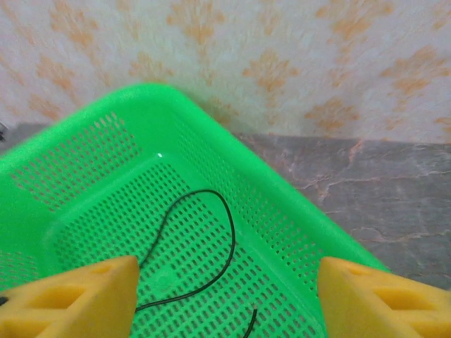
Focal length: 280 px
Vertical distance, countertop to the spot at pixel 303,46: 12.8 cm
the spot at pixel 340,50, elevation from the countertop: 12.3 cm
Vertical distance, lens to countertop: 29.2 cm
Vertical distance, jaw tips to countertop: 19.6 cm
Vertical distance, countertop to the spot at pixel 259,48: 12.7 cm
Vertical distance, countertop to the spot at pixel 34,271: 2.4 cm
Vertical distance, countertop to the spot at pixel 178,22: 15.7 cm
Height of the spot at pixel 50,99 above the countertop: 5.2 cm
